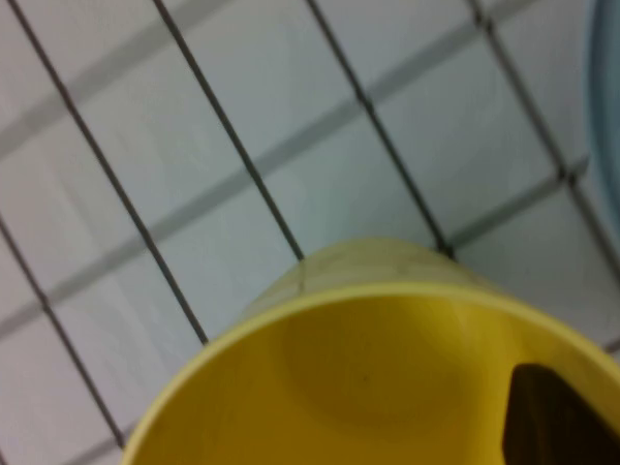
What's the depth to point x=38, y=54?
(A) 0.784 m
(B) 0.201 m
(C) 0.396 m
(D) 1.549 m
B

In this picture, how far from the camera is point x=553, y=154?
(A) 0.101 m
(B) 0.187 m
B

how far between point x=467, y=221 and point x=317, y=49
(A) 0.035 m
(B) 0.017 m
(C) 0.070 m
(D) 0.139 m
C

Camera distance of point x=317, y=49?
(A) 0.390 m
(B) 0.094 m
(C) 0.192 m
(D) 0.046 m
C

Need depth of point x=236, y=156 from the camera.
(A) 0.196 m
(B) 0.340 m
A

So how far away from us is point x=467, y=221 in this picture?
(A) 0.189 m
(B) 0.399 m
A

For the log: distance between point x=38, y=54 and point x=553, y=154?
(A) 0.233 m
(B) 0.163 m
B

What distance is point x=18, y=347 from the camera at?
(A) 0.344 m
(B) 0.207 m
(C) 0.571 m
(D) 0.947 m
B

